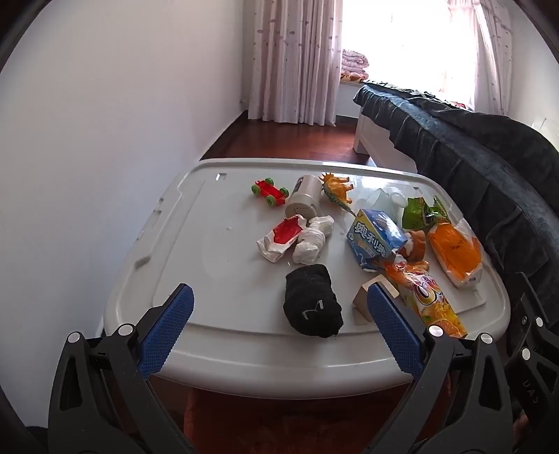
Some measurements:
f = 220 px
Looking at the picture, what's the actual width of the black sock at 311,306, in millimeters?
~52mm
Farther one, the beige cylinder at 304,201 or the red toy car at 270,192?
the red toy car
